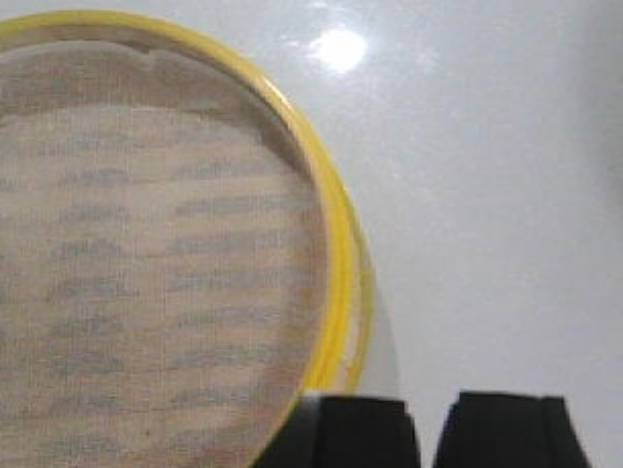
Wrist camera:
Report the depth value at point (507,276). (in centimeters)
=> 41.9
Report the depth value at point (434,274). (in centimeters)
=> 42.6
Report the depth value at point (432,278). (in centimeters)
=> 42.5
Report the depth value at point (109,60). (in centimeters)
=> 43.9
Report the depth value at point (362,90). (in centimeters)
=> 45.6
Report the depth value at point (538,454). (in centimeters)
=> 10.0
